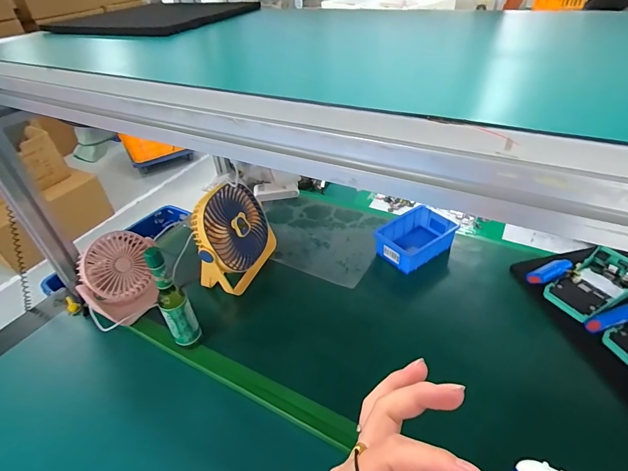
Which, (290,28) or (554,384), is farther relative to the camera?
(290,28)

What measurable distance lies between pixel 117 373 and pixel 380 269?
500mm

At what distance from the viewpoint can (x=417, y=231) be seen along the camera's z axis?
0.78 m

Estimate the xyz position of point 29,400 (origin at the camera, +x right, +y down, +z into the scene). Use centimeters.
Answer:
(-44.9, 26.0, 57.3)

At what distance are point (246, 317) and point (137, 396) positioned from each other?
0.841 feet

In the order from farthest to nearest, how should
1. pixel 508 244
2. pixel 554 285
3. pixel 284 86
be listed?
1. pixel 284 86
2. pixel 508 244
3. pixel 554 285

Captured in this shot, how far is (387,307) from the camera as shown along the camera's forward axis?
2.078ft

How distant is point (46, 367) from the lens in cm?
57.5

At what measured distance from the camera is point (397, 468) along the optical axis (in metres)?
0.18

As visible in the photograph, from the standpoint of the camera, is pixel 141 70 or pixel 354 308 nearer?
pixel 354 308

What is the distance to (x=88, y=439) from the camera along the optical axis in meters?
0.63

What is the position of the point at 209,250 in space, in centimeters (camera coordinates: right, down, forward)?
(-17.0, 2.4, 58.9)

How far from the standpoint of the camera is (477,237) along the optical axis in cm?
72.9

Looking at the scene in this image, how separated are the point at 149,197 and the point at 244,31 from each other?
1755 millimetres

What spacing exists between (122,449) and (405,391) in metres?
0.68

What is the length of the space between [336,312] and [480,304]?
244mm

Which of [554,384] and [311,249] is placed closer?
[554,384]

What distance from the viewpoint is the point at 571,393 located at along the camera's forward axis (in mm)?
481

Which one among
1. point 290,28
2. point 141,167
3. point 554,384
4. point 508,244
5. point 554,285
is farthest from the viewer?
point 141,167

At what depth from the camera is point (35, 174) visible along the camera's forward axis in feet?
5.91

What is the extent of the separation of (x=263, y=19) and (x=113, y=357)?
2.417 ft

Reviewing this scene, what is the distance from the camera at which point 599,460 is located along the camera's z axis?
1.388ft

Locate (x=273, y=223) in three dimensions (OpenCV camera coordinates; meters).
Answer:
(-0.092, -0.027, 0.818)
